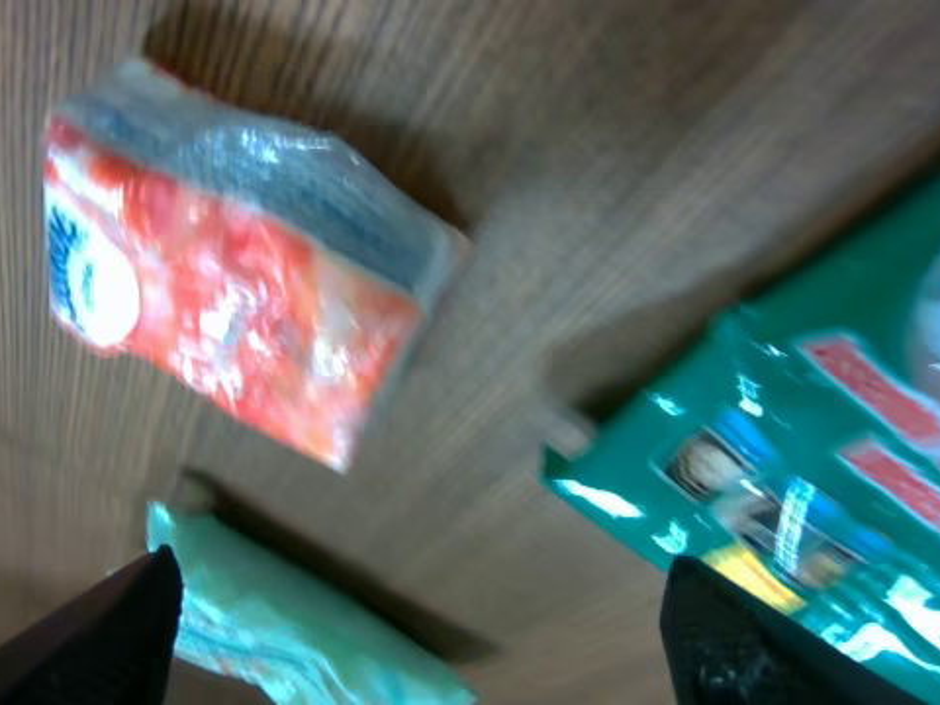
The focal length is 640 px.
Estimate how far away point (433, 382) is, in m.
0.151
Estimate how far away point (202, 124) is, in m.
0.107
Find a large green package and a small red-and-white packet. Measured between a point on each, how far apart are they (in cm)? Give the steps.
Large green package: pixel (860, 431), depth ≈ 11.1 cm
Small red-and-white packet: pixel (234, 294), depth ≈ 11.3 cm
Offset in the image plane ≈ 11.3 cm
Depth offset = 11.3 - 11.1 = 0.2 cm
Distance = sqrt(offset in the image plane^2 + depth offset^2) = sqrt(11.3^2 + 0.2^2) = 11.3 cm
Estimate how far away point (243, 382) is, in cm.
12.5
